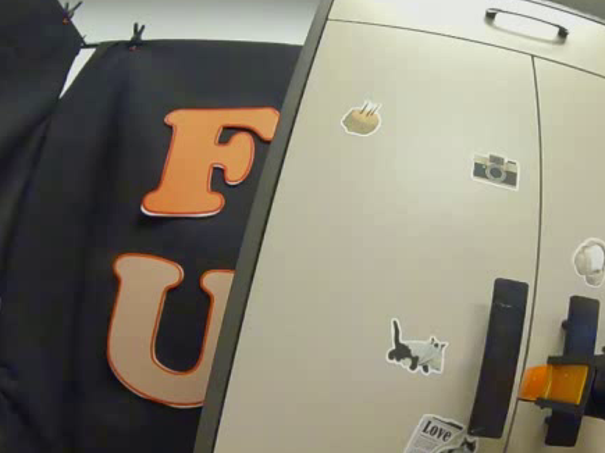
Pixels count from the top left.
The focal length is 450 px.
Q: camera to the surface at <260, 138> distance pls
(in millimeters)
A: Depth: 920 mm.
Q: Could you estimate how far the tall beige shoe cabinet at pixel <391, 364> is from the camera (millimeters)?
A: Approximately 348 mm.
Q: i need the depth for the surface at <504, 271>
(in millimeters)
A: 366 mm or so.
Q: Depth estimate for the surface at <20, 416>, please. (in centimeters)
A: The surface at <20, 416> sits about 73.2 cm away.
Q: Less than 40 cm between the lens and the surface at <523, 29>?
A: no
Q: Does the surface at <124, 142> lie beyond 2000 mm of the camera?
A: no
